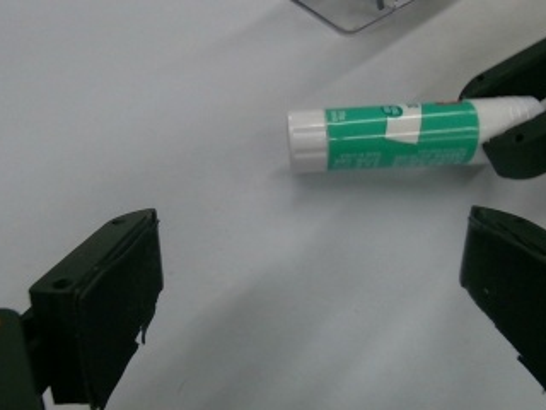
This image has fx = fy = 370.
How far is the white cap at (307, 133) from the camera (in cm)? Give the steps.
True size: about 2.4 cm
Endpoints: (307, 111), (307, 171)
Apparent size = 171 - 111 = 60 px
Distance from the camera = focal length * true size / apparent size = 370 * 2.4 / 60 = 14.8 cm
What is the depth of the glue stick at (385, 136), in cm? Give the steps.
True size: about 8.2 cm
Endpoints: (288, 143), (505, 129)
Apparent size = sqrt((505 - 288)^2 + (143 - 129)^2) = 217 px
Distance from the camera = focal length * true size / apparent size = 370 * 8.2 / 217 = 14.0 cm
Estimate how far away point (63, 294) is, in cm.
6.2
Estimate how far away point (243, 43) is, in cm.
22.1
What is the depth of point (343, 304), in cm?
14.1
